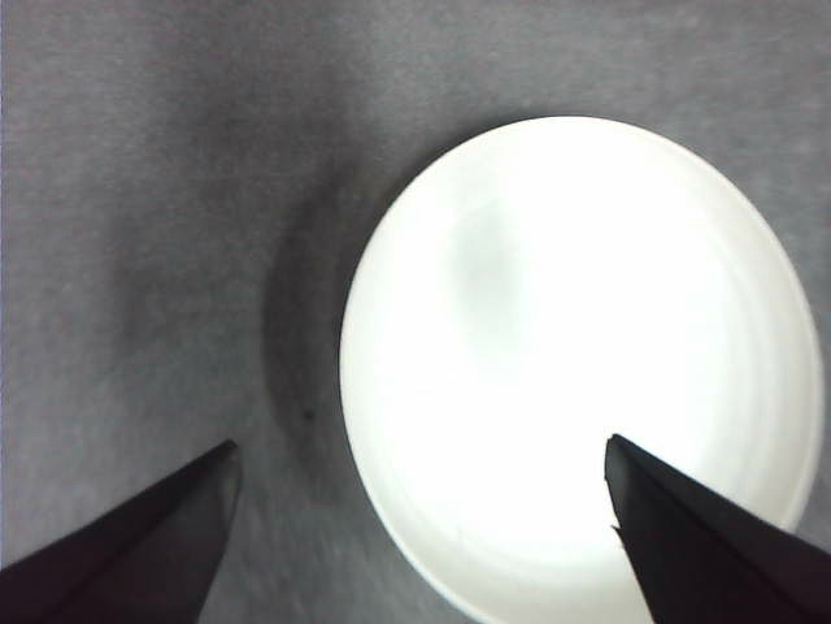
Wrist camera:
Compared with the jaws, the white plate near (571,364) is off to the right.
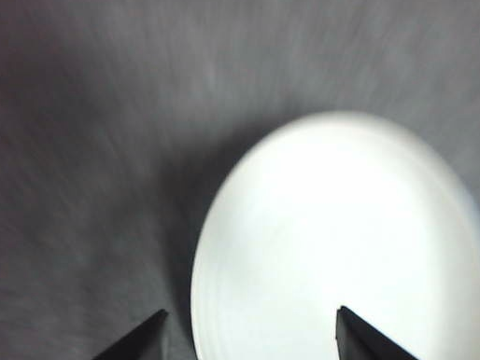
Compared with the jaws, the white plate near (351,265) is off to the right.
